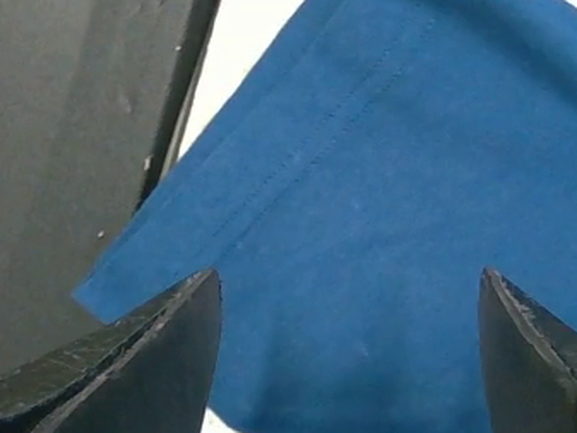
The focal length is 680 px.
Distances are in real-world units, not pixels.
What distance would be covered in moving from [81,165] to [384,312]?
4.13 inches

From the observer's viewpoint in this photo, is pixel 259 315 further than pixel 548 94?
Yes

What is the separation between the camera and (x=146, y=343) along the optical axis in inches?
4.13

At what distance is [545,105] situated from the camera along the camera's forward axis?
0.636 feet

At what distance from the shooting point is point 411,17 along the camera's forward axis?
196mm

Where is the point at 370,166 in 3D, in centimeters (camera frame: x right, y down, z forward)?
(2.5, -1.5, 20.5)

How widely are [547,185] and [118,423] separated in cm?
14.9

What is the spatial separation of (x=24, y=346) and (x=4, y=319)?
0.036 feet

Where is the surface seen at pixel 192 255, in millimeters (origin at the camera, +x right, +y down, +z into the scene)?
(-29, 12, 215)

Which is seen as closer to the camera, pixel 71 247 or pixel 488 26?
pixel 488 26

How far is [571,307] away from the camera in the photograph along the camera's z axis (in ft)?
0.66

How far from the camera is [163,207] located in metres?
0.21

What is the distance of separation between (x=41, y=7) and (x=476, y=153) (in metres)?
0.14

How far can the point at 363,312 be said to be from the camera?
0.691ft

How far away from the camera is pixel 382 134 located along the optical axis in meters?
0.20

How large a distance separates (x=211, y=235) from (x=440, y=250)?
0.234ft

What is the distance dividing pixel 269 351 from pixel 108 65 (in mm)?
102

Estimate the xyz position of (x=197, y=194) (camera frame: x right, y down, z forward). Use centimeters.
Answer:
(-2.7, -0.7, 21.3)

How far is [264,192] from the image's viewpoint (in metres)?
0.21

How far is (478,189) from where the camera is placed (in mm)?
201
